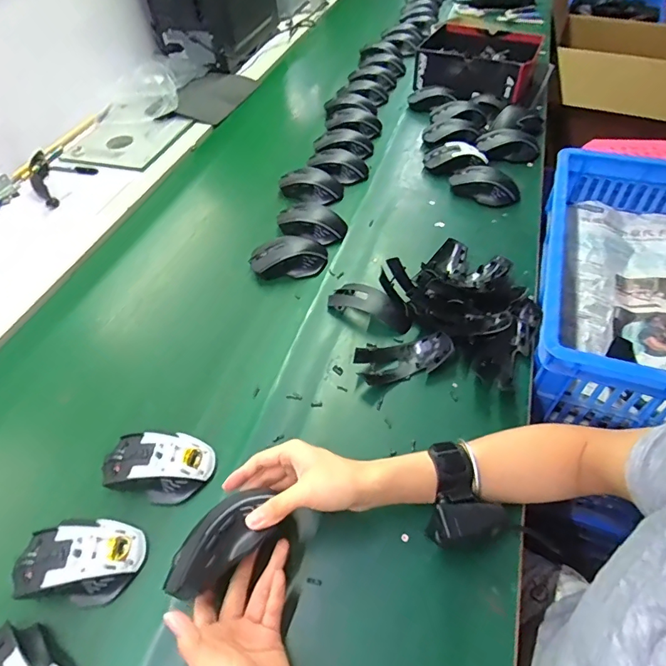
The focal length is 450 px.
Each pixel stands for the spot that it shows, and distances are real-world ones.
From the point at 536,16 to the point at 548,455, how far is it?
1413 mm

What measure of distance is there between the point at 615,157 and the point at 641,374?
44.8 centimetres

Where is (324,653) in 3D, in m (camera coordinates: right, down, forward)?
(-0.007, 0.271, 0.385)

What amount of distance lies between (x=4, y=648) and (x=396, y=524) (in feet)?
1.151

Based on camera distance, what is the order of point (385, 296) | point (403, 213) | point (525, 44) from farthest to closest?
point (525, 44)
point (403, 213)
point (385, 296)

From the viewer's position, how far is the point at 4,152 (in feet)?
2.883

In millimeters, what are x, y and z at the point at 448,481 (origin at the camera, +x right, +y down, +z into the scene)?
(106, 136, 415)

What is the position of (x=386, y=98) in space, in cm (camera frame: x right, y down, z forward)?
(12.3, -54.3, 103.8)

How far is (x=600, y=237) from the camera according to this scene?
0.755 m

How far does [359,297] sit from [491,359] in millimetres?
190

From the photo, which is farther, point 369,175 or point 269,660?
point 369,175

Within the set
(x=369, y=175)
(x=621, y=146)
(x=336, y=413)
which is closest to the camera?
(x=336, y=413)

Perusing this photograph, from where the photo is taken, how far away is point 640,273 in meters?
0.713

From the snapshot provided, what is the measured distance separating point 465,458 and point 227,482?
228 millimetres

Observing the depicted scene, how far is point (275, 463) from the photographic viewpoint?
44.0 centimetres

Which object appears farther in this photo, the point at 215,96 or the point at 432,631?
the point at 215,96

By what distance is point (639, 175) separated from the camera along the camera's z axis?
0.749 metres

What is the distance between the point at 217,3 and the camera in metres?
1.061

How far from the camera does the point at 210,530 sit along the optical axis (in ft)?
1.244

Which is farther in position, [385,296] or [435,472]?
[385,296]

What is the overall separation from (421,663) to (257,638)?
5.53 inches

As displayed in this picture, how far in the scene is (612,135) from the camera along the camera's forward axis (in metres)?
1.442

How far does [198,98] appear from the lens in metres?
1.049
